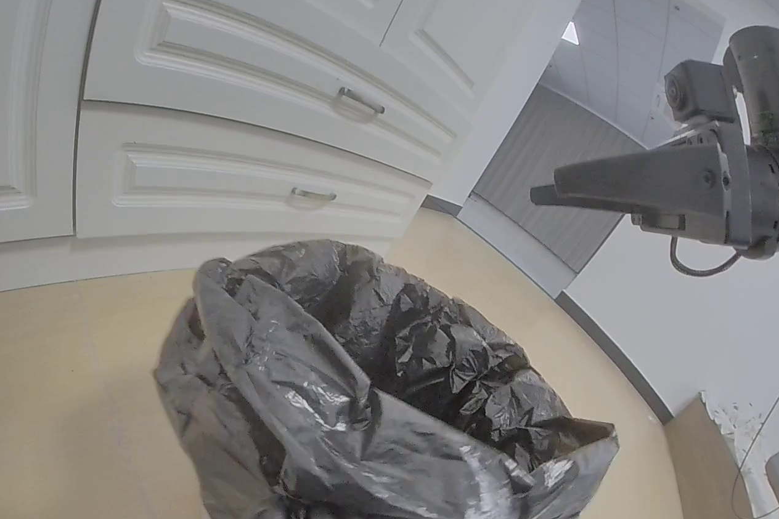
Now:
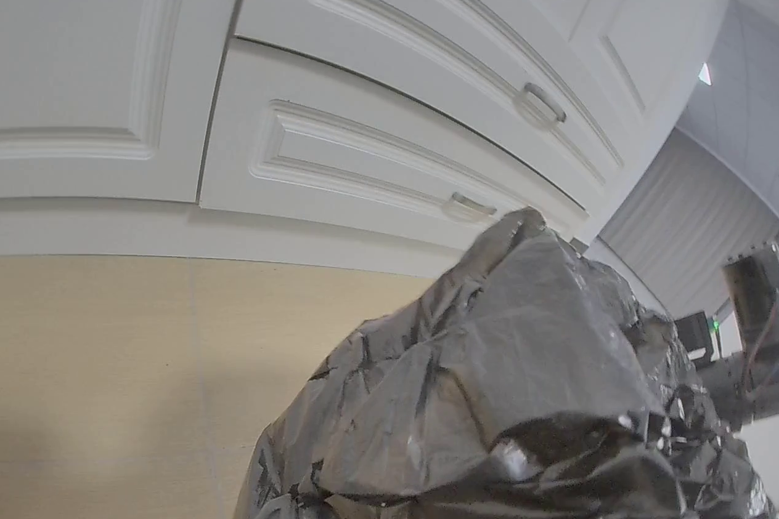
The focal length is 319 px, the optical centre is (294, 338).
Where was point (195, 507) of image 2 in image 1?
[112, 470]
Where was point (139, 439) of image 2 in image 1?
[61, 429]
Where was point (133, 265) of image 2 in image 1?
[30, 295]
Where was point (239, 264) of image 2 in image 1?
[119, 279]
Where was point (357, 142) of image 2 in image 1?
[198, 164]
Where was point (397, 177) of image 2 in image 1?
[239, 184]
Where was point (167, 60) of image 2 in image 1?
[34, 126]
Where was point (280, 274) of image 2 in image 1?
[155, 281]
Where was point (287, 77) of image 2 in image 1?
[131, 124]
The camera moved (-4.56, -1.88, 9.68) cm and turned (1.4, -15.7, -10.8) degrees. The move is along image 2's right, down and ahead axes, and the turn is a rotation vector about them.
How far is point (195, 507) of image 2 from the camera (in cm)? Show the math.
Match in image 1: (112, 470)
Lens distortion: too large to triangulate
Depth ≈ 22.0 cm
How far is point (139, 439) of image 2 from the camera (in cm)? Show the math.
Match in image 1: (61, 429)
Lens distortion: too large to triangulate
Depth ≈ 24.0 cm
